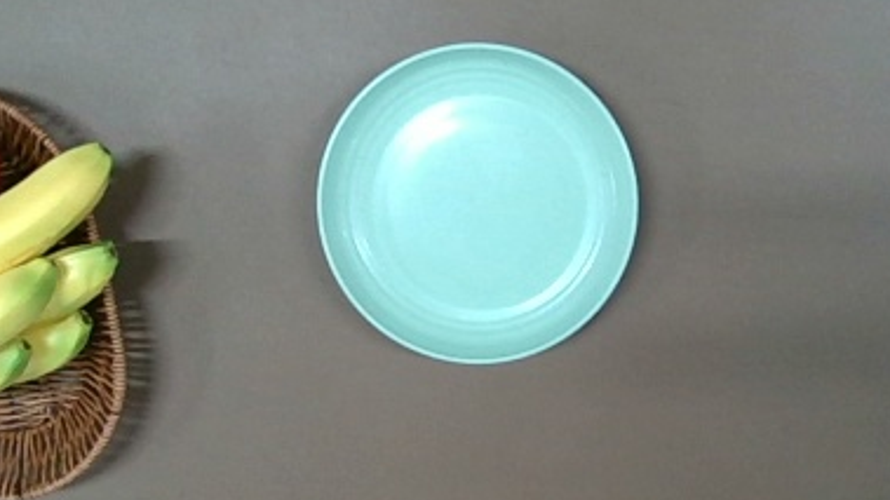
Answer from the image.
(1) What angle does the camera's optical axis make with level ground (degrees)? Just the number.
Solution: 80
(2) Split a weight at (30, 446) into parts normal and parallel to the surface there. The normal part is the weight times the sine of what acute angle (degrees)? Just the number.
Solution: 65
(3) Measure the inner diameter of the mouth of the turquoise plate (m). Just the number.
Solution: 0.186
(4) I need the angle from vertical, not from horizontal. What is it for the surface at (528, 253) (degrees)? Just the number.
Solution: 87
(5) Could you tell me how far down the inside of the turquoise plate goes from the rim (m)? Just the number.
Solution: 0.020
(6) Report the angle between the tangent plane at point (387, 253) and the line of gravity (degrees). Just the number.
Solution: 69
